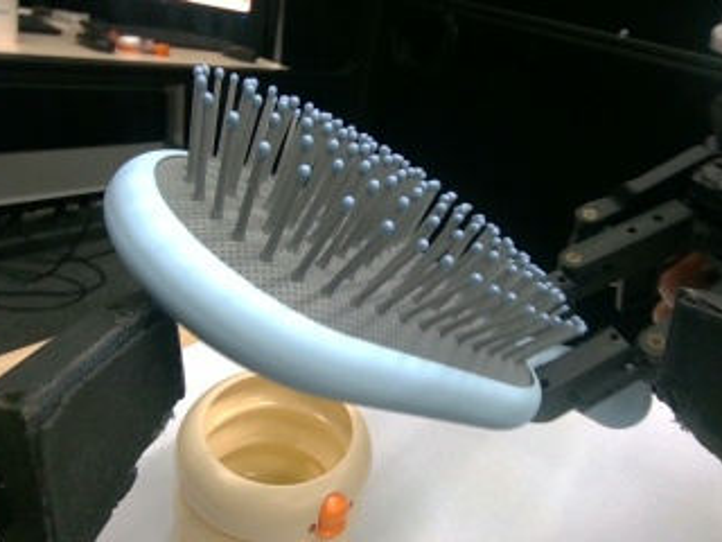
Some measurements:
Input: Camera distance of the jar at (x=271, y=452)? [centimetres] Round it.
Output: around 29 cm
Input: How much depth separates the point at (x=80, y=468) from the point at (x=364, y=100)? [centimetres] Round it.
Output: around 146 cm
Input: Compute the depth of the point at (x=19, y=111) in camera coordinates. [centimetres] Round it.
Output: around 145 cm
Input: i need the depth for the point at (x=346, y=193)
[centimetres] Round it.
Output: around 9 cm
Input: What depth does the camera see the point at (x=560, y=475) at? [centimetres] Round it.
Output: around 39 cm
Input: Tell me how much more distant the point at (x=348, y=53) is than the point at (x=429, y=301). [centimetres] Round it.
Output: around 142 cm
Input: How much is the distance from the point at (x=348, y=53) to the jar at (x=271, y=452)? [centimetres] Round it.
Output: around 146 cm
